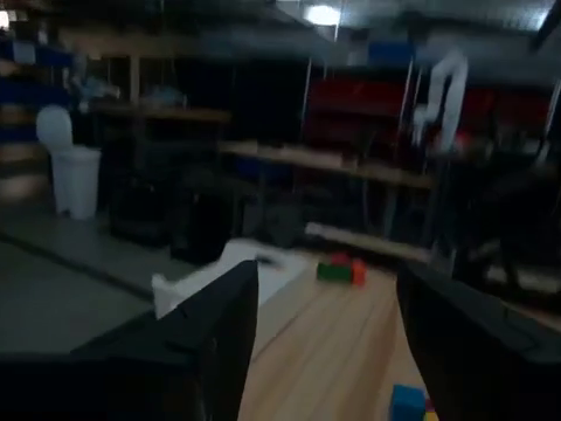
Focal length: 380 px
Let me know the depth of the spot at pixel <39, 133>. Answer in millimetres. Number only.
3208

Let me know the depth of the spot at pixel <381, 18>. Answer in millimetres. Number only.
3742

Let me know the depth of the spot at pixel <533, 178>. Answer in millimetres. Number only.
525

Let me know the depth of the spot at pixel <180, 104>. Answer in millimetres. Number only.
4084

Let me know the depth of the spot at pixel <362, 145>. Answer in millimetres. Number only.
3612

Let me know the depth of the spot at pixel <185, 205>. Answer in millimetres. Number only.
2841

